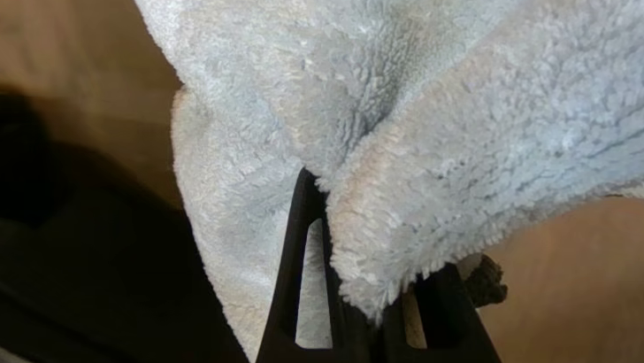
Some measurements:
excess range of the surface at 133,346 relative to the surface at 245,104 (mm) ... 239
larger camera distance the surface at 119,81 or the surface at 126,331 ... surface at 119,81
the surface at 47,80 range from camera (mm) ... 483
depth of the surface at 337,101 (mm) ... 101
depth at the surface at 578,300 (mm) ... 577
